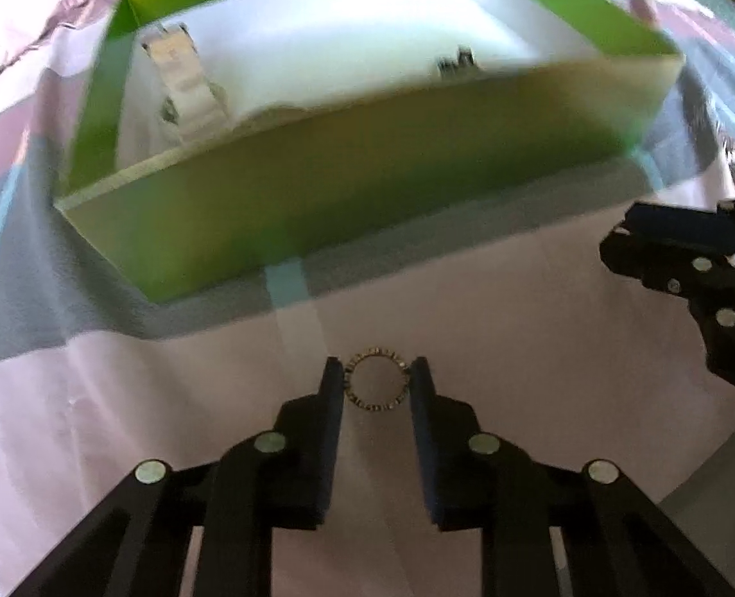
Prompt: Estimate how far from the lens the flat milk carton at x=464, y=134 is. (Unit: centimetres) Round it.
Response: Not found.

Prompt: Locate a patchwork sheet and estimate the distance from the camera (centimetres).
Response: x=54, y=439, 12 centimeters

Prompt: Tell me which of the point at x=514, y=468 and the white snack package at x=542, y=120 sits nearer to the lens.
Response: Not in view.

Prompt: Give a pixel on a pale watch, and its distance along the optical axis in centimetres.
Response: x=185, y=85, 14 centimeters

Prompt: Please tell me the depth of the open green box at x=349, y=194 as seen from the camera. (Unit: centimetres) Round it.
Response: 14

